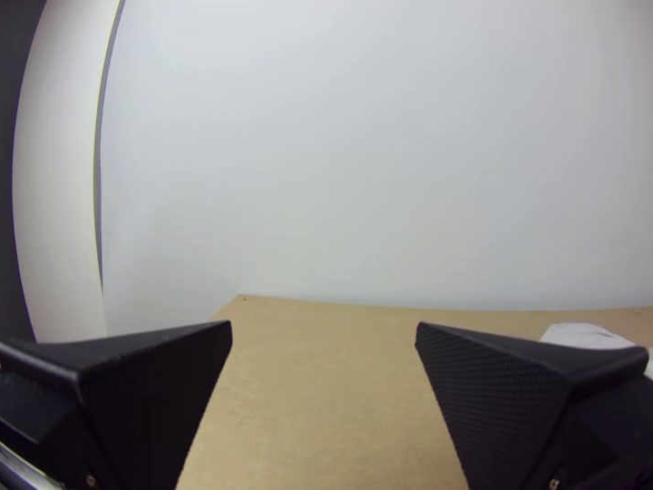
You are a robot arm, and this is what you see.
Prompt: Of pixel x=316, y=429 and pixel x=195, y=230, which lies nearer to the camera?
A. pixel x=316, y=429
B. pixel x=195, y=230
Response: A

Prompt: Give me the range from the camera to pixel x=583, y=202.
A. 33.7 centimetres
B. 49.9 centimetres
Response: B

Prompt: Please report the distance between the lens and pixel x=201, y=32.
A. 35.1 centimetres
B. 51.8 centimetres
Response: B

